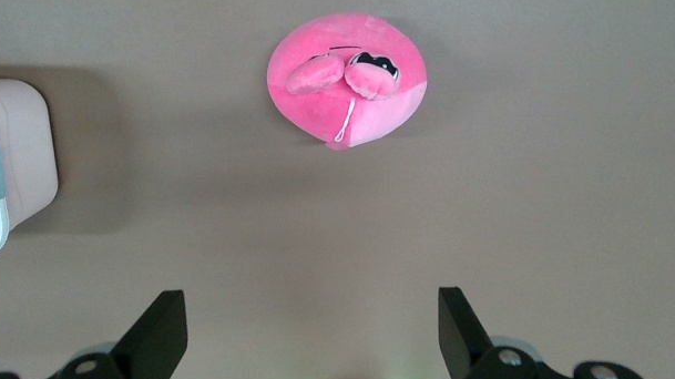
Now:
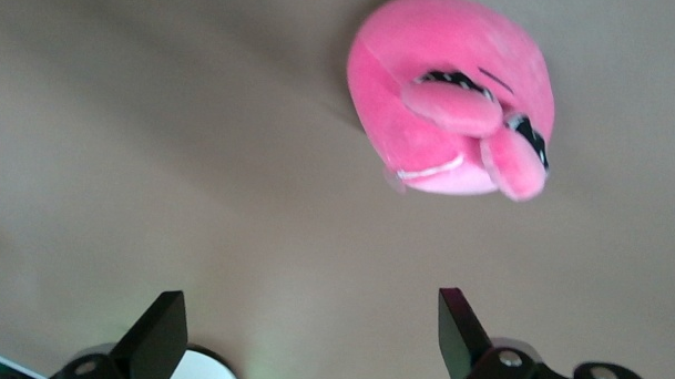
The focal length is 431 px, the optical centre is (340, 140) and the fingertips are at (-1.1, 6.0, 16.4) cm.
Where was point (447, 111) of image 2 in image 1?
[302, 75]
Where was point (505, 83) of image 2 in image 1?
[351, 45]
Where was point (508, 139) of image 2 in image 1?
[353, 68]
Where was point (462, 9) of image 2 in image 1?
[307, 26]
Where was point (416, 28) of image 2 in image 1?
[285, 52]
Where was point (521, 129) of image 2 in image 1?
[361, 59]
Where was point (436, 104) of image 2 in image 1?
[296, 77]
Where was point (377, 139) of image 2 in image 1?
[311, 129]
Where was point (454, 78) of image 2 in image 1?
[309, 59]
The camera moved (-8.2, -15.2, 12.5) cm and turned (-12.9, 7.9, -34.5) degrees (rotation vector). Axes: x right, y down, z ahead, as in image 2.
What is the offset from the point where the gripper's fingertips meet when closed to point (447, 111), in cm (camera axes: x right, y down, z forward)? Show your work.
Same point in image 1: (302, 75)
Lens distortion: small
Without the rotation = (302, 75) rotated by (12.9, -7.9, 34.5) degrees = (318, -55)
Parallax in y = -55 - 111 = -166 px
Pixels from centre = -55 - 140 = -195 px
Depth = (focal length * move down - pixels from centre * move ahead) / parallax = (431 * (-15.2) - (-195) * 12.5) / (-166) = (-6551.2 - (-2437.5)) / (-166) = -4113.7 / (-166) = 24.8 cm
Right of the camera = (x - centre x) * depth / focal length = (447 - 340) * 24.8 / 431 = 6.2 cm
Down from the camera = (y - centre y) * depth / focal length = (111 - 140) * 24.8 / 431 = -1.7 cm
From the fingertips = (right, down, depth) - fingertips = (6.2, -1.7, 24.8) - (-1.1, 6.0, 16.4) = (7.3, -7.7, 8.4) cm
Would closing now pinch that exact spot? no
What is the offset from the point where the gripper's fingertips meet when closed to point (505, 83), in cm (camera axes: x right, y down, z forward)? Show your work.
Same point in image 1: (351, 45)
Lens distortion: small
Without the rotation = (351, 45) rotated by (12.9, -7.9, 34.5) degrees = (379, -50)
Parallax in y = -50 - 83 = -133 px
Pixels from centre = -50 - 140 = -190 px
Depth = (focal length * move down - pixels from centre * move ahead) / parallax = (431 * (-15.2) - (-190) * 12.5) / (-133) = (-6551.2 - (-2375)) / (-133) = -4176.2 / (-133) = 31.4 cm
Right of the camera = (x - centre x) * depth / focal length = (505 - 340) * 31.4 / 431 = 12.0 cm
Down from the camera = (y - centre y) * depth / focal length = (83 - 140) * 31.4 / 431 = -4.2 cm
From the fingertips = (right, down, depth) - fingertips = (12.0, -4.2, 31.4) - (-1.1, 6.0, 16.4) = (13.1, -10.2, 15.0) cm
Would closing now pinch that exact spot? no
